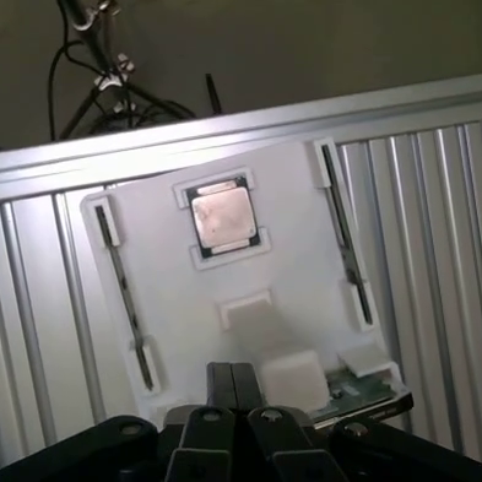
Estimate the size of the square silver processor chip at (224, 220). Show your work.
Real size ≈ 4.9 cm
Endpoints: (215, 183), (232, 249)
Apparent size = √((232 − 215)² + (249 − 183)²) = 68 px
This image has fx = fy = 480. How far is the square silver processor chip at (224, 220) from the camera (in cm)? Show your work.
Depth = focal length × real size ÷ apparent size = 480 × 4.9 ÷ 68 = 34.6 cm
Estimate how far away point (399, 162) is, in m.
0.38
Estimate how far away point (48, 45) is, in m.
1.19
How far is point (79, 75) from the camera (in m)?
1.19
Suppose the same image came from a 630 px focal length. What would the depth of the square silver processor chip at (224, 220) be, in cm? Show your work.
Depth = focal length × real size ÷ apparent size = 630 × 4.9 ÷ 68 = 45.4 cm
